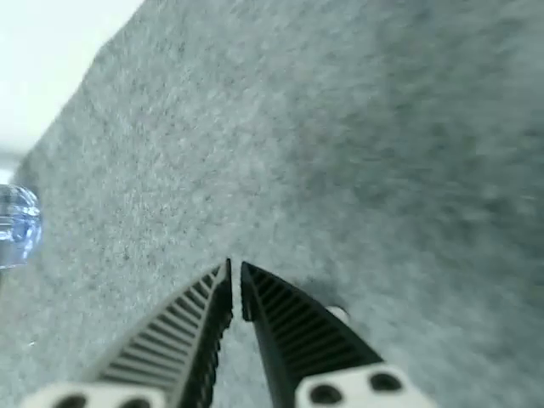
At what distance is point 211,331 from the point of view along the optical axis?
0.324ft

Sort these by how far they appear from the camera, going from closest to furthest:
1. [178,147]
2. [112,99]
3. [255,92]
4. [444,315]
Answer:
[444,315], [255,92], [178,147], [112,99]

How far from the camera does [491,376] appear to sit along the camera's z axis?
14.3 cm

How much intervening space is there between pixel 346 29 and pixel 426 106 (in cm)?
5.5

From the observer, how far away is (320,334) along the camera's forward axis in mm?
92

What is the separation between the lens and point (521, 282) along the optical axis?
141mm

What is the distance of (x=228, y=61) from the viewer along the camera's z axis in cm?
21.5

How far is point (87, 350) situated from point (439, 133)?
0.795 feet

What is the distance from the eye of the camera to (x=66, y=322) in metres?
0.261

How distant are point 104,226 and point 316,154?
15.2 cm

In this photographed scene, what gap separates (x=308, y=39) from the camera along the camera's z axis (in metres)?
0.192

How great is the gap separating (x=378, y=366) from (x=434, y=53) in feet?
0.451

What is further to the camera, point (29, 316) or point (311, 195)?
point (29, 316)

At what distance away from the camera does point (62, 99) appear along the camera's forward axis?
0.921ft

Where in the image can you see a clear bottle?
(17,224)

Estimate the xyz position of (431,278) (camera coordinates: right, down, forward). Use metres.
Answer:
(0.065, 0.030, 0.156)

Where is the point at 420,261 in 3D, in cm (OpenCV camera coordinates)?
(6.2, 2.3, 15.8)

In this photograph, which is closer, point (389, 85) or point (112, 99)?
point (389, 85)
